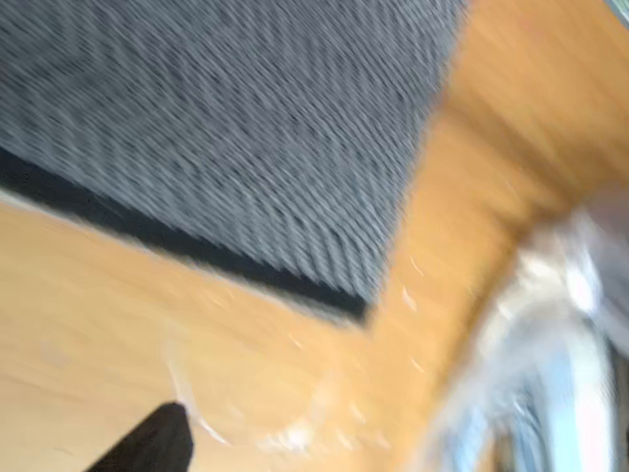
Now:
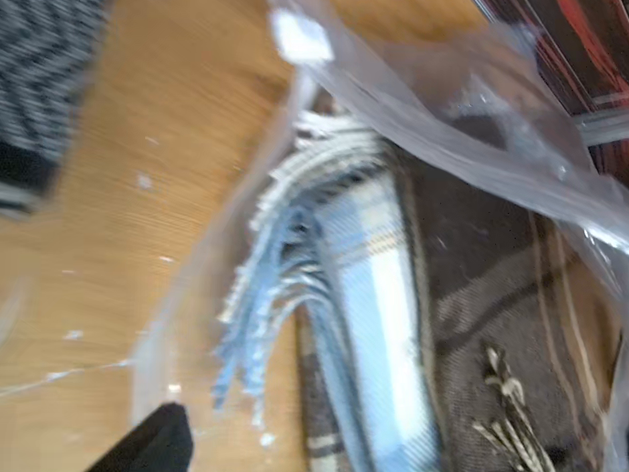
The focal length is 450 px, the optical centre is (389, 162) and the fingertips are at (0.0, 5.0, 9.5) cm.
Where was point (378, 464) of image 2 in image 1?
out of view
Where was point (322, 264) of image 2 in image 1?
[535, 401]
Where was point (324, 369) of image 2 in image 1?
out of view
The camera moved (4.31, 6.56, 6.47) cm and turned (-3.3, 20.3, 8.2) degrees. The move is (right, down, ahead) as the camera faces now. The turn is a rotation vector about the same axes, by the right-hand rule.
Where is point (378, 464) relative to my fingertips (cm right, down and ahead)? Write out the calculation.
In image 1: out of view, so can't triangulate
Depth ≈ 23.6 cm
Right of the camera ≈ -0.6 cm
Down from the camera ≈ 14.8 cm
From the fingertips = (right, down, depth) - fingertips = (-0.6, 14.8, 23.6) - (0.0, 5.0, 9.5) = (-0.6, 9.8, 14.1) cm
Between the fingers? no
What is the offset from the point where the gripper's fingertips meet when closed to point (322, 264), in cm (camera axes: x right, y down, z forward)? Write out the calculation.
In image 1: (535, 401)
Lens distortion: small, but non-square pixels can throw off triangulation
Depth ≈ 25.2 cm
Right of the camera ≈ -3.8 cm
Down from the camera ≈ 5.3 cm
From the fingertips = (right, down, depth) - fingertips = (-3.8, 5.3, 25.2) - (0.0, 5.0, 9.5) = (-3.8, 0.3, 15.7) cm
Between the fingers? no
